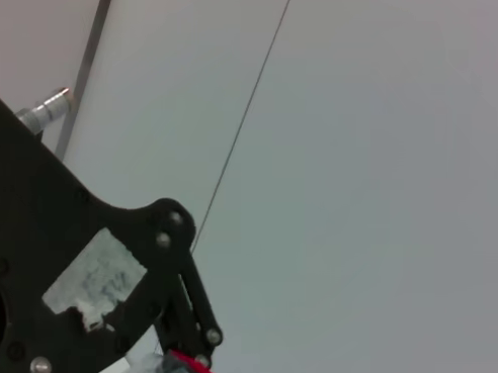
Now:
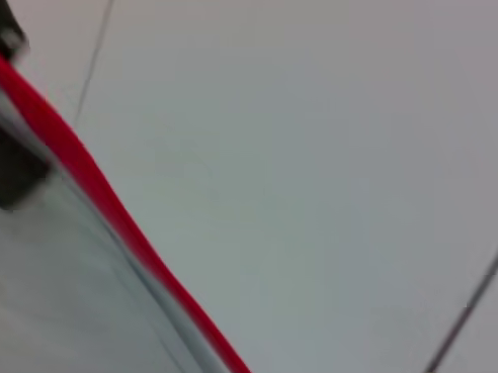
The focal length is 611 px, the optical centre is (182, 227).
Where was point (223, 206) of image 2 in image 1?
[333, 360]
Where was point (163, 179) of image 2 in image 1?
[272, 324]
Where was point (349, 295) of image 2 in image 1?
out of view
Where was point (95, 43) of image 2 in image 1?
[213, 190]
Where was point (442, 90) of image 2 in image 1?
out of view
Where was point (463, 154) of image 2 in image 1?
out of view
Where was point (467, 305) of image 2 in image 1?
out of view
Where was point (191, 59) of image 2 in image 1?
[306, 216]
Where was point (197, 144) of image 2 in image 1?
[309, 295]
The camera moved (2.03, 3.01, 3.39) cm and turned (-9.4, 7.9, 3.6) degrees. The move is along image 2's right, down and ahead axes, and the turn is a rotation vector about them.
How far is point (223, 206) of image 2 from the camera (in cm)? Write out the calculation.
Same point in image 1: (333, 360)
Lens distortion: small
Corrected for the turn = (333, 360) rotated by (9.4, -7.9, -3.6) degrees = (248, 249)
Disparity in y = 249 - 206 = 43 px
Pixels from centre = 249 - 227 = 22 px
Depth = (focal length · move down - pixels from centre · move ahead) / disparity = (611 · 3.01 - 22 · 3.39) / 43 = (1839.11 - 74.58) / 43 = 1764.53 / 43 = 41.0 cm
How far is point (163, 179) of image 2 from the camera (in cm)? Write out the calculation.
Same point in image 1: (272, 324)
Lens distortion: small
Corrected for the turn = (272, 324) rotated by (9.4, -7.9, -3.6) degrees = (189, 219)
Disparity in y = 219 - 179 = 40 px
Pixels from centre = 219 - 227 = -8 px
Depth = (focal length · move down - pixels from centre · move ahead) / disparity = (611 · 3.01 - (-8) · 3.39) / 40 = (1839.11 - (-27.12)) / 40 = 1866.23 / 40 = 46.7 cm
